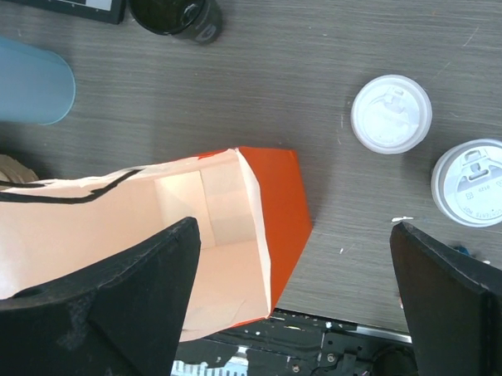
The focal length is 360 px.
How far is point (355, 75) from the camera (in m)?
0.460
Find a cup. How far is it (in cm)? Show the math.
Position in the image: (174, 8)
Endpoints: (130, 10), (221, 10)
Span in pixels = 221 − 130 = 91 px
Physical span ≈ 10.2 cm
Distance from the camera = focal length × physical span ÷ span in pixels = 360 × 10.2 ÷ 91 = 40.4 cm
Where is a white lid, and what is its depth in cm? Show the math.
Position in the image: (392, 108)
Endpoints: (362, 143), (419, 86)
Span in pixels = √((419 − 362)² + (143 − 86)²) = 81 px
Physical span ≈ 9.2 cm
Distance from the camera = focal length × physical span ÷ span in pixels = 360 × 9.2 ÷ 81 = 40.9 cm
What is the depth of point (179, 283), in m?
0.124
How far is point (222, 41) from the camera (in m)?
0.478
